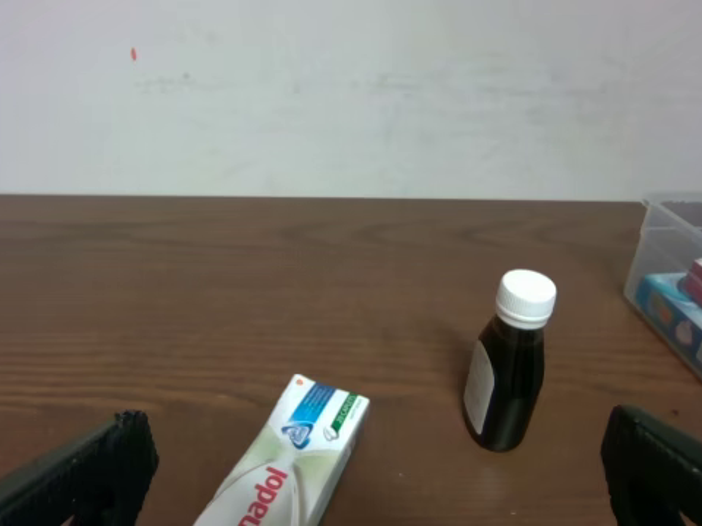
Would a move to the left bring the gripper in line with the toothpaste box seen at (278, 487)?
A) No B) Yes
B) Yes
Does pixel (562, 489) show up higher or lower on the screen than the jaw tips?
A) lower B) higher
A) lower
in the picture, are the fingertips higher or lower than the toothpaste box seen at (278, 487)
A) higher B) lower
A) higher
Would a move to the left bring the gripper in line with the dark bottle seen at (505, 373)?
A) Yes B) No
B) No
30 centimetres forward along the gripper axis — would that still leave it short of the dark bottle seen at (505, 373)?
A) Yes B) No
B) No
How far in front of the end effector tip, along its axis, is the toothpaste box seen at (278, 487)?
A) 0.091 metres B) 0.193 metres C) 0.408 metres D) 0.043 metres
A) 0.091 metres
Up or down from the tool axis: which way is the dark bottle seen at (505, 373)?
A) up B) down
B) down
